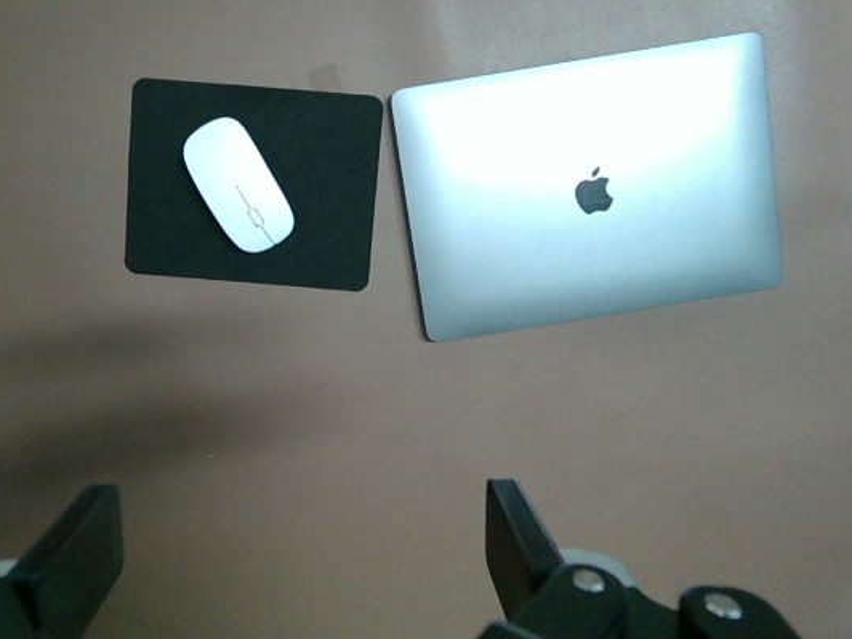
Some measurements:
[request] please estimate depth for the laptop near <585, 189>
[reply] 50.8 cm
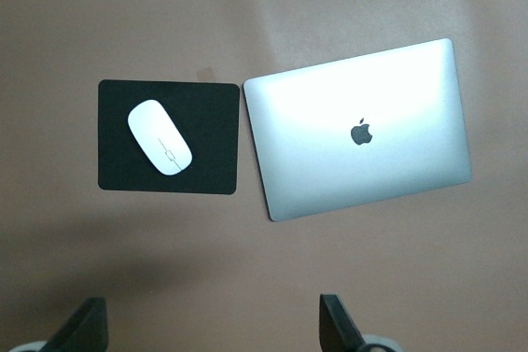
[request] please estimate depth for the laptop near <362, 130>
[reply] 52.0 cm
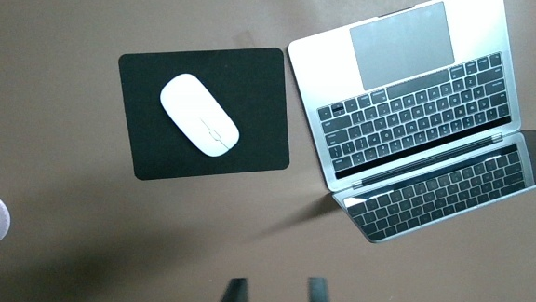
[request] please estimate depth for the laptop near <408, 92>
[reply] 49.5 cm
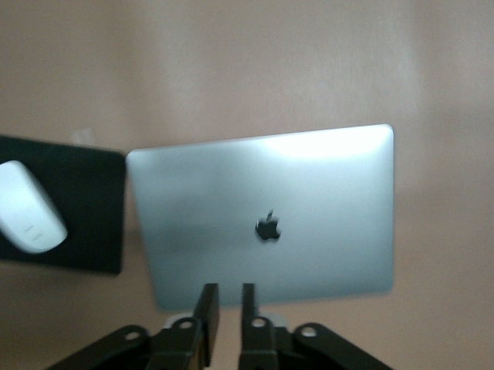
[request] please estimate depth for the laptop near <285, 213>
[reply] 35.5 cm
